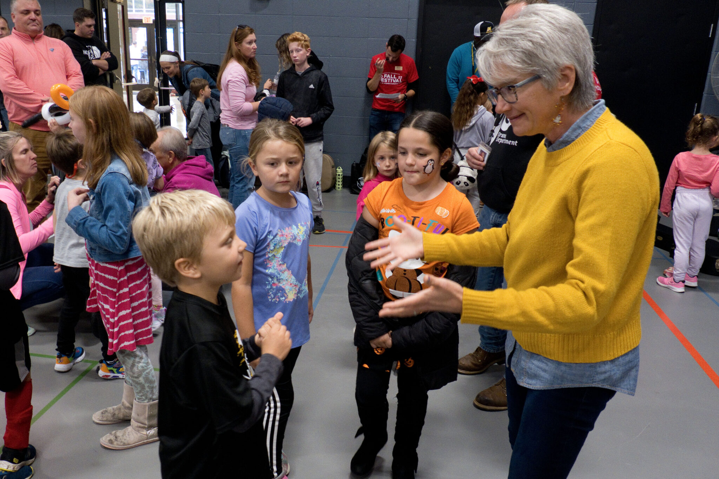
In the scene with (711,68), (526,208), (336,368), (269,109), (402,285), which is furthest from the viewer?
(711,68)

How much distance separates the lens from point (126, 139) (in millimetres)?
2217

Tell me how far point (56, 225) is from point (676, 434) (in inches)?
131

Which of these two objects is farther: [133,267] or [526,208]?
[133,267]

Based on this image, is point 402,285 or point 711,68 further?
point 711,68

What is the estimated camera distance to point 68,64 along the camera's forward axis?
4918 mm

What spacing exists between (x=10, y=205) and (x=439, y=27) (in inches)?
227

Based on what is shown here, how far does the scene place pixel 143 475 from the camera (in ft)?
7.09

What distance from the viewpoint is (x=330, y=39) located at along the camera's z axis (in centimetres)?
712

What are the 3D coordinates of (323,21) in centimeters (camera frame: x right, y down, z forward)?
(-49, -293, 706)

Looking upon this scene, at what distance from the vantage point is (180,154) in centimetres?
355

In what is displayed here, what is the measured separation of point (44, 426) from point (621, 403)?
9.43ft

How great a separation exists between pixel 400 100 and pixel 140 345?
17.6 feet

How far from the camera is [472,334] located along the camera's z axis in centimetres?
354

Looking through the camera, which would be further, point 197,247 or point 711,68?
point 711,68

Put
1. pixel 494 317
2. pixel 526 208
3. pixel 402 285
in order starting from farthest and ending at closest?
pixel 402 285 > pixel 526 208 > pixel 494 317

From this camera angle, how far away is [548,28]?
115 centimetres

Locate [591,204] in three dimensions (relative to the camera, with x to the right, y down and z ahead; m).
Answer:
(0.49, -0.07, 1.11)

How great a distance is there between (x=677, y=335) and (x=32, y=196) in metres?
5.21

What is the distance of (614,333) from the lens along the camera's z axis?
49.9 inches

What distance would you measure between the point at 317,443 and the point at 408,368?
677mm

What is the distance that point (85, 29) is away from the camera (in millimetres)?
5906

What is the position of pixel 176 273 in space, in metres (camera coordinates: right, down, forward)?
(-0.47, 0.09, 1.34)
